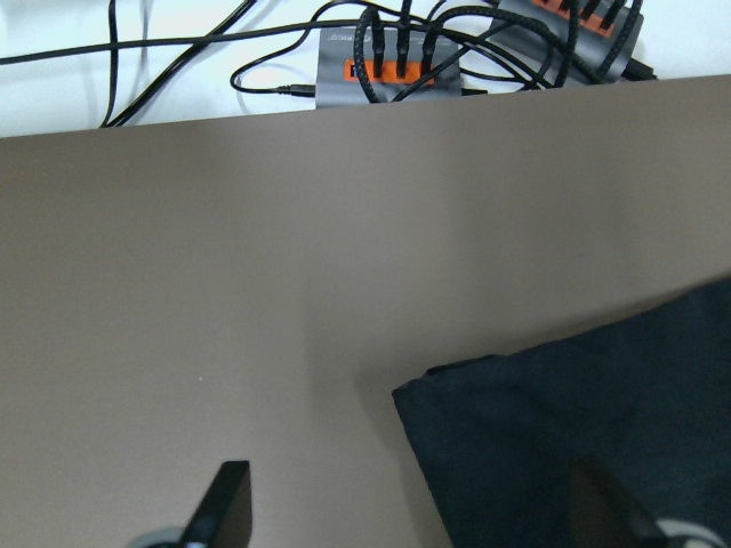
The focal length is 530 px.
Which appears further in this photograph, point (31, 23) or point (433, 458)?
point (31, 23)

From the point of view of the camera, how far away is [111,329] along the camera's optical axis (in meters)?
0.268

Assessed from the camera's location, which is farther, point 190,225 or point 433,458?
point 190,225

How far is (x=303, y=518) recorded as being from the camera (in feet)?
0.802

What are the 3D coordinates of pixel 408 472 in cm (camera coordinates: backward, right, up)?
(-25.2, 2.0, -9.3)

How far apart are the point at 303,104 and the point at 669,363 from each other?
0.269 m

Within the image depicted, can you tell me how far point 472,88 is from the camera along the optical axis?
360mm

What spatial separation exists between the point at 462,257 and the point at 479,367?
0.192ft

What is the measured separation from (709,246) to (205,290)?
0.272 meters

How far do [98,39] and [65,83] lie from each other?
1.59 inches

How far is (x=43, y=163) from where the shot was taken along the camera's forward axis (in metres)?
0.289

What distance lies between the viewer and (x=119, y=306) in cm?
27.1

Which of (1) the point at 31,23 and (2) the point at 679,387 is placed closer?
(2) the point at 679,387

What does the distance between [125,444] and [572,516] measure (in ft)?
0.680

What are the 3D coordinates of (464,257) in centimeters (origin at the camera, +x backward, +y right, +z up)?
(-28.2, 5.2, 1.0)

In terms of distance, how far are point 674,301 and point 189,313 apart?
0.251 metres

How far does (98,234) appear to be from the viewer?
28.1 cm

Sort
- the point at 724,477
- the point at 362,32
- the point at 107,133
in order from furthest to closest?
the point at 362,32 > the point at 107,133 > the point at 724,477

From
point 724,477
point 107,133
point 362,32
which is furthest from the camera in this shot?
point 362,32

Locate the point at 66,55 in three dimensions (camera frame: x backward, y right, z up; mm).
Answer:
(-372, -210, 156)

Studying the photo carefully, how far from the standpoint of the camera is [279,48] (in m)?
0.369

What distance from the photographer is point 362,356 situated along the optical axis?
0.267 m

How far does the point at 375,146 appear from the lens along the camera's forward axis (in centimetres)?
29.6
